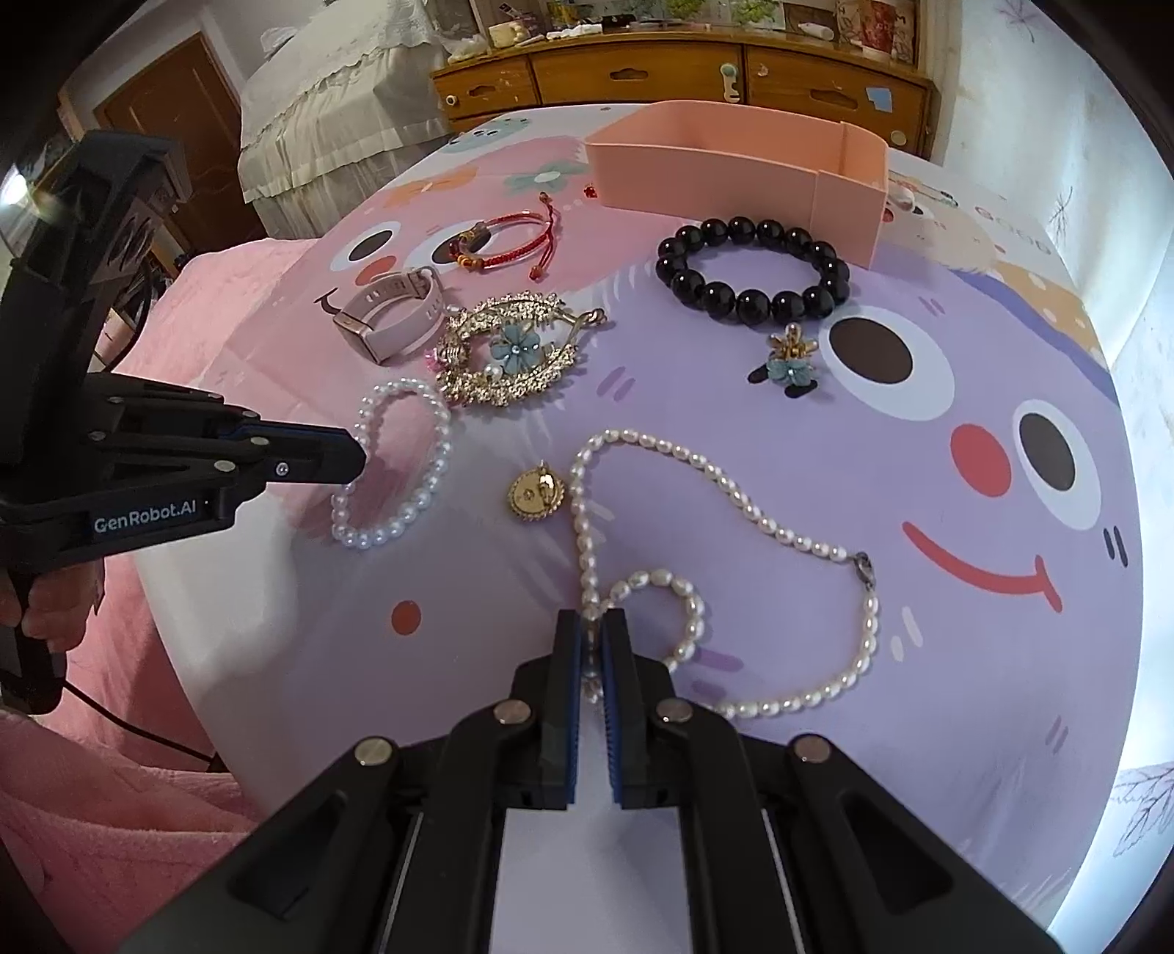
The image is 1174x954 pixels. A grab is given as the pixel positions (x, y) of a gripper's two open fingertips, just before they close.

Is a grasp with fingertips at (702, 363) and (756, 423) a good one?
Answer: No

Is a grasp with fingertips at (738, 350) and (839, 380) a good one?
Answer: Yes

